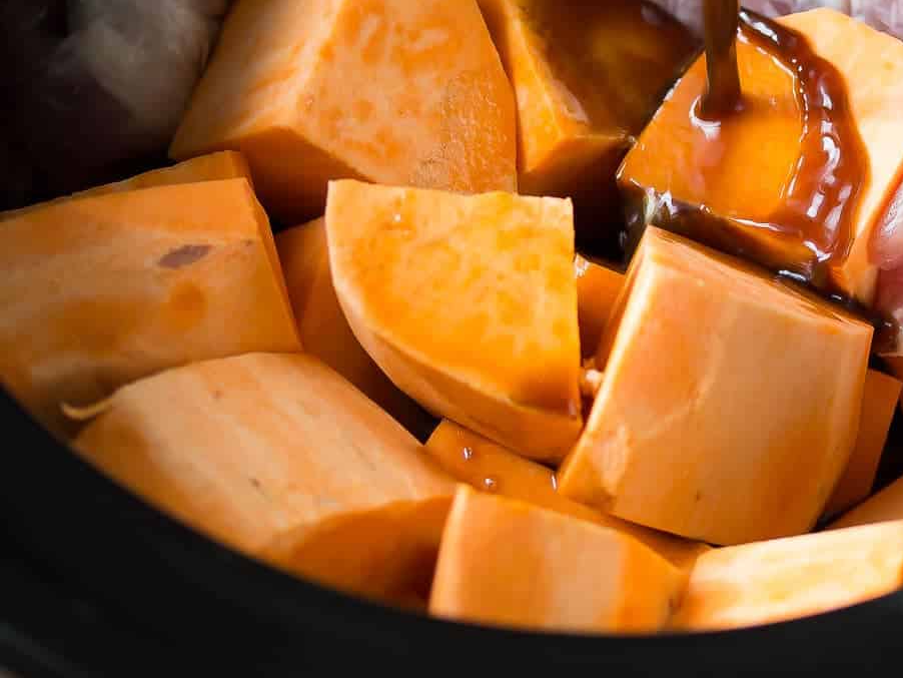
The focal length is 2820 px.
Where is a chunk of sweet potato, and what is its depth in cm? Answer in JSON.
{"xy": [281, 469], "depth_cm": 47.1}
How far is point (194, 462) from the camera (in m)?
0.468
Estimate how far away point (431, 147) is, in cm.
56.4
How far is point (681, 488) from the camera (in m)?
0.507
